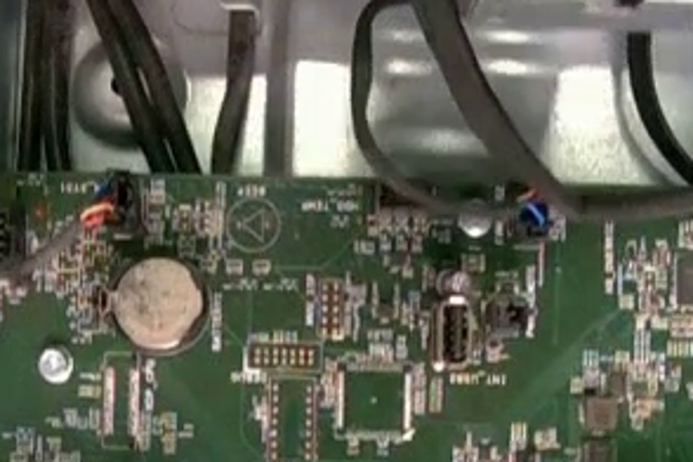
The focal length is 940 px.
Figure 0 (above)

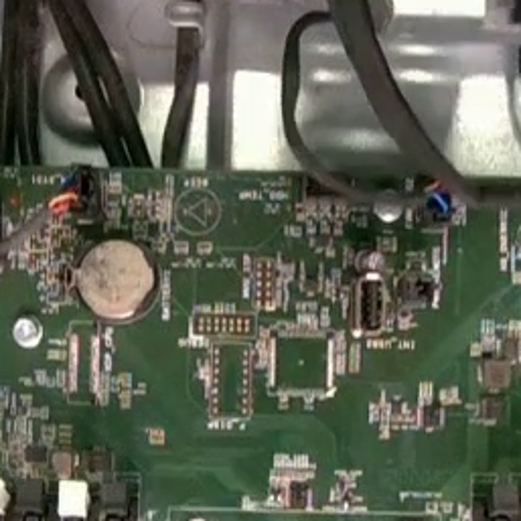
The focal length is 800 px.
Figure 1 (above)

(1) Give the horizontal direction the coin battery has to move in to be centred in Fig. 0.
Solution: right
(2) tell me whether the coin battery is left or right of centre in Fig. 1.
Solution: left
